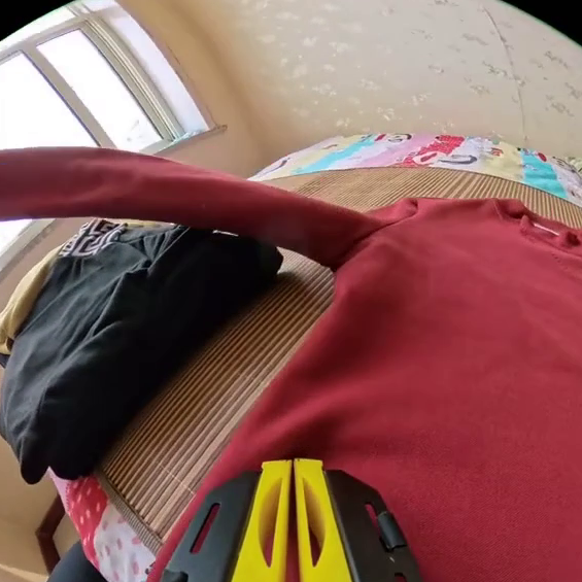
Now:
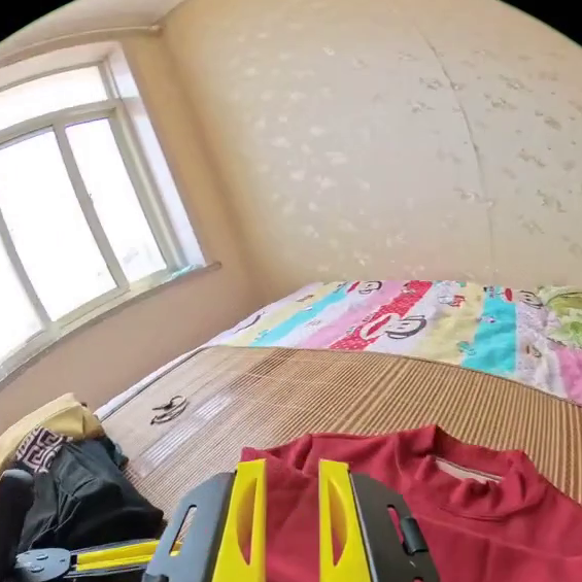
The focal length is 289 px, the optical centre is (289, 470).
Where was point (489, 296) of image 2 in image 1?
[524, 154]
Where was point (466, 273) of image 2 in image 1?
[498, 134]
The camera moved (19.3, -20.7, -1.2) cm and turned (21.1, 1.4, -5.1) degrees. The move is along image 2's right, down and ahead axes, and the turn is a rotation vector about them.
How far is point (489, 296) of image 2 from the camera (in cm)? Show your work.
In image 1: (524, 154)
Lens distortion: too large to triangulate
Estimated depth ~ 79.6 cm
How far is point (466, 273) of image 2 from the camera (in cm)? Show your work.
In image 1: (498, 134)
Lens distortion: too large to triangulate
Estimated depth ~ 91.4 cm
